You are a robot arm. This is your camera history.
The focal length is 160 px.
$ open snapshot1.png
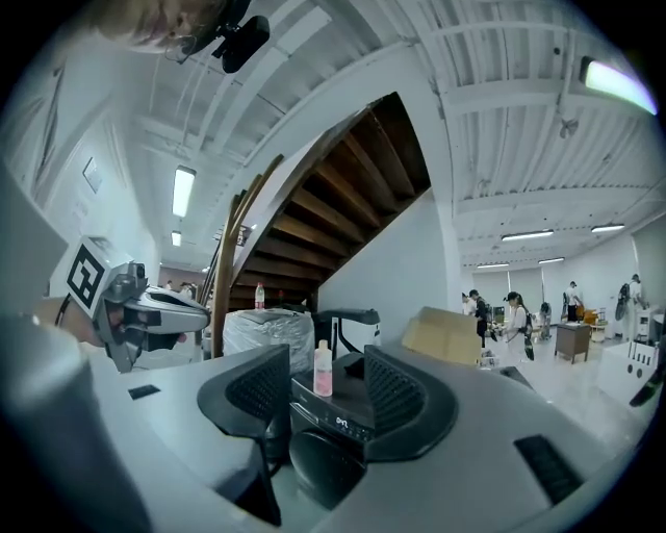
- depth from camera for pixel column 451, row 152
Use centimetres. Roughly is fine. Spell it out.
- Ninety-two centimetres.
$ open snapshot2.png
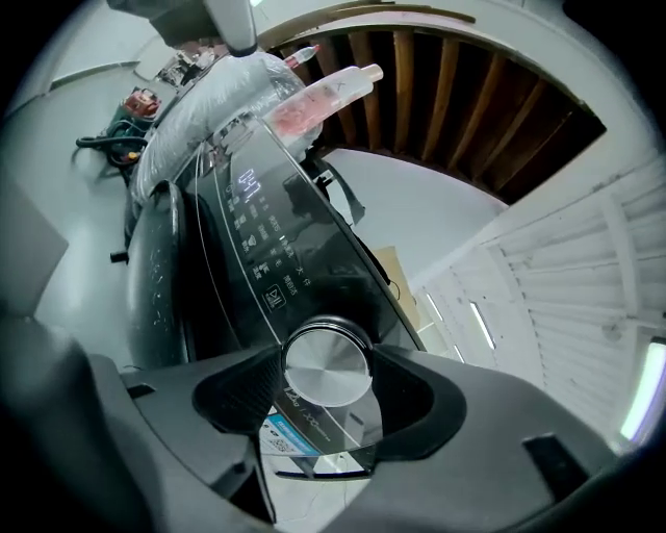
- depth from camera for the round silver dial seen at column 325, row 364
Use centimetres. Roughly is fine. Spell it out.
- Eight centimetres.
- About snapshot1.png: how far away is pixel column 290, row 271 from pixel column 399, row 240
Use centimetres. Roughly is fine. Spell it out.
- One hundred thirty-three centimetres.
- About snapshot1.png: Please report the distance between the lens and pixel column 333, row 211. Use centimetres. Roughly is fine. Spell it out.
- One hundred forty-three centimetres.
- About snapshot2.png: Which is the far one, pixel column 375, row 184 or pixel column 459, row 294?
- Pixel column 459, row 294.
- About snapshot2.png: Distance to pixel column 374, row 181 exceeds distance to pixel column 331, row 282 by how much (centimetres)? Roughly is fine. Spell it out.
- One hundred thirty-eight centimetres.
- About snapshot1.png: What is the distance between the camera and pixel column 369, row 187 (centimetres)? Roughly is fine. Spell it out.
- One hundred thirty-four centimetres.
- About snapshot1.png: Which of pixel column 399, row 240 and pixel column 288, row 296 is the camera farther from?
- Pixel column 288, row 296.
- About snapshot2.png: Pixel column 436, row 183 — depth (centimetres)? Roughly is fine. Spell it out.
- One hundred twenty-nine centimetres.
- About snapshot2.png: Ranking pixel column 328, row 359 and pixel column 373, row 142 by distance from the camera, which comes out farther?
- Pixel column 373, row 142.
